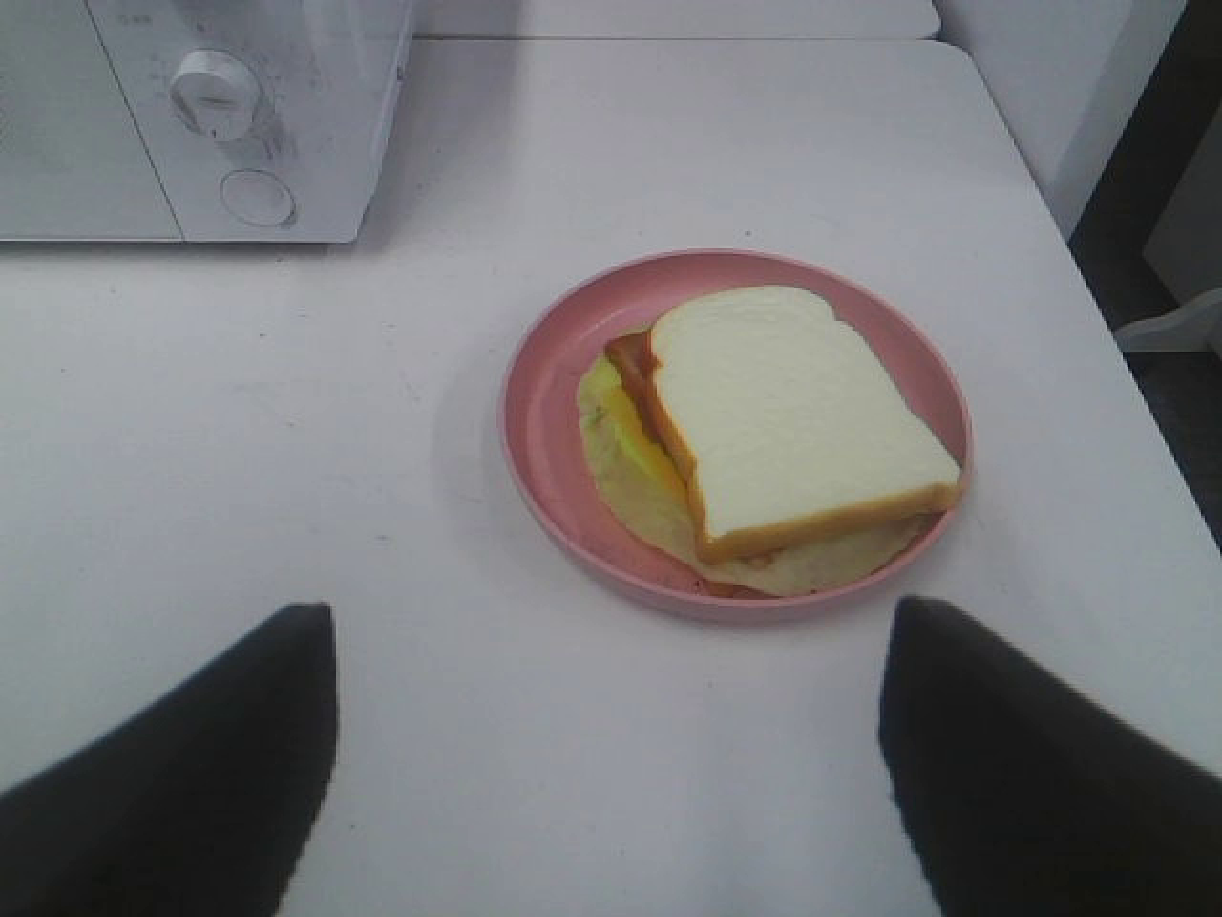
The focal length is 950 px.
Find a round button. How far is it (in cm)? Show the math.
Location: (256, 195)
Edge pixels: (222, 198), (293, 198)
Span in pixels = 293 - 222 = 71 px
Real span ≈ 3.6 cm
Distance from the camera = focal length × real span / span in pixels = 950 × 3.6 / 71 = 48.2 cm
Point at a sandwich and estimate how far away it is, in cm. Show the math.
Location: (753, 440)
Edge pixels: (658, 319), (852, 580)
Span in pixels = √((852 - 658)² + (580 - 319)²) = 325 px
Real span ≈ 14.1 cm
Distance from the camera = focal length × real span / span in pixels = 950 × 14.1 / 325 = 41.2 cm
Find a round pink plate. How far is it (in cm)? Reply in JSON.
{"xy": [625, 297], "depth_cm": 49.0}
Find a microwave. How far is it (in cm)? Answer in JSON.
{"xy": [163, 119], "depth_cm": 45.8}
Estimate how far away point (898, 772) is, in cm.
11.7
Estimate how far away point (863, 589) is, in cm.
37.4
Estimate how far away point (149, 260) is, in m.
0.533
